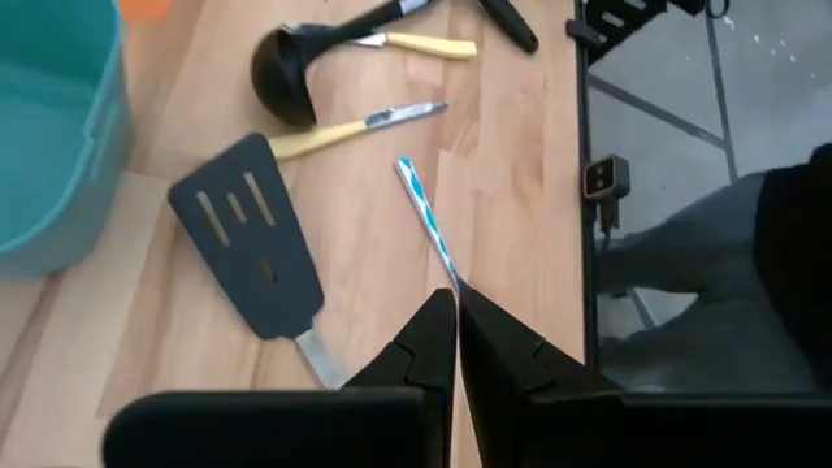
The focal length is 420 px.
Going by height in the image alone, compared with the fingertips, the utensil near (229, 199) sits higher.
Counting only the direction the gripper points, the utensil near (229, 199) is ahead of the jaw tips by 20.9 cm.
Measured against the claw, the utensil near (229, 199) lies left.
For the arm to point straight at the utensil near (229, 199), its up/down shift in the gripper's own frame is 2.5 cm down.
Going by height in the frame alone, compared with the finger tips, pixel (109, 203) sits higher.
